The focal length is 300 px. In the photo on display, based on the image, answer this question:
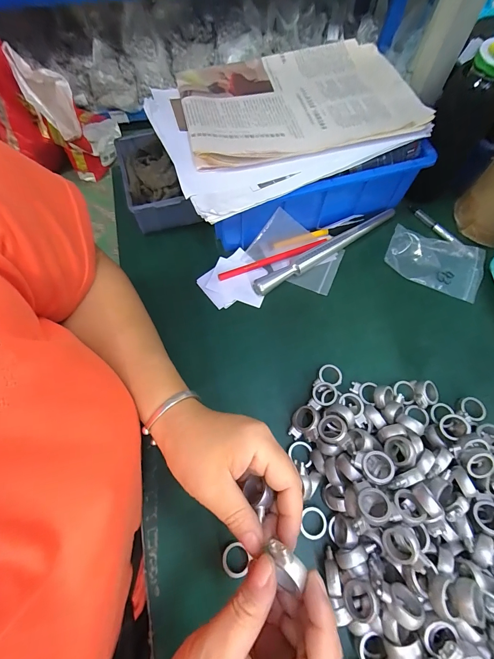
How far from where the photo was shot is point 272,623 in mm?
201

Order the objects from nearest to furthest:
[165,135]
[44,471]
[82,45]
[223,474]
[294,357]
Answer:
[44,471], [223,474], [294,357], [165,135], [82,45]

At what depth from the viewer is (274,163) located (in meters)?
0.352

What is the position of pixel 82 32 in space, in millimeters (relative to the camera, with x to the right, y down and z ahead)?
(-1081, -1952, 1988)

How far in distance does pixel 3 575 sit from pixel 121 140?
50.5 cm

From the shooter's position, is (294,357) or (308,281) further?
(308,281)

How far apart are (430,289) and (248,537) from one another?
1.166 ft

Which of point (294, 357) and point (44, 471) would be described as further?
point (294, 357)

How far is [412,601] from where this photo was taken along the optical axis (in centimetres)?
23.4

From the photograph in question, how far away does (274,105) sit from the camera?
1.246ft

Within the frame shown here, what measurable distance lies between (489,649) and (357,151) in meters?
0.463

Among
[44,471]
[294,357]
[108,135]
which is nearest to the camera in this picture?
[44,471]

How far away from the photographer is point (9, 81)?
1287 mm

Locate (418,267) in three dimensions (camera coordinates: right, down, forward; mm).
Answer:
(223, -81, 393)

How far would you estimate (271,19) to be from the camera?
1.352 m

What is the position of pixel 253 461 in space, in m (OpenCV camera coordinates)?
(0.004, 0.089, 0.203)

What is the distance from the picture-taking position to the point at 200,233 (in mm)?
432

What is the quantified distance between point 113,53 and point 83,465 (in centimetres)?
282.3

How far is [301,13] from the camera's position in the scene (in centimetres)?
132.4

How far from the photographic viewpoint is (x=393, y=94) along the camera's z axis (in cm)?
37.6

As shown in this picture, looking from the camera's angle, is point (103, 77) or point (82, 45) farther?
point (82, 45)

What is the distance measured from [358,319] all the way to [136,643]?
43.3cm

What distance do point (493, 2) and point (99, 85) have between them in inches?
79.29
